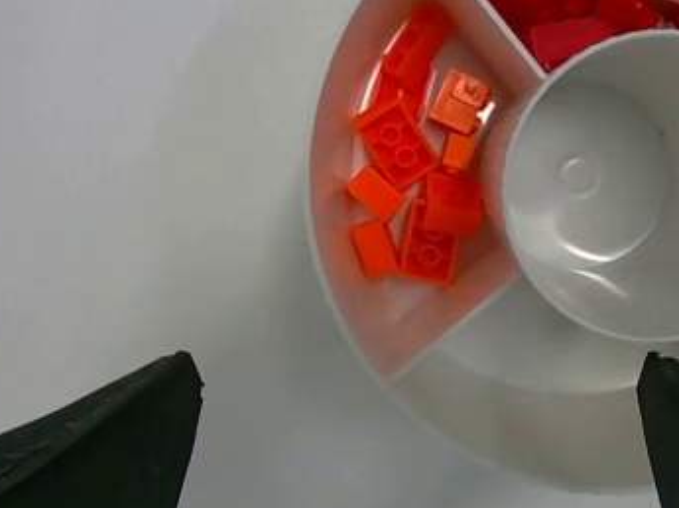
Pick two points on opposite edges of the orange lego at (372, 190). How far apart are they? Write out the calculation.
Physical span ≈ 1.6 cm
Opposite edges: (355, 175), (396, 211)
Span in pixels = sqrt((396 - 355)^2 + (211 - 175)^2) = 55 px
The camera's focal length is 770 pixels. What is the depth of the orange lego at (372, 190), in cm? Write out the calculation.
Depth = focal length * physical span / span in pixels = 770 * 1.6 / 55 = 22.4 cm
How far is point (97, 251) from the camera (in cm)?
26.7
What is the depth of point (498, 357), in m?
0.274
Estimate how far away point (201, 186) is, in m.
0.264
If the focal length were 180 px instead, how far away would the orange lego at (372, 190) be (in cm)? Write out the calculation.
Depth = focal length * physical span / span in pixels = 180 * 1.6 / 55 = 5.2 cm
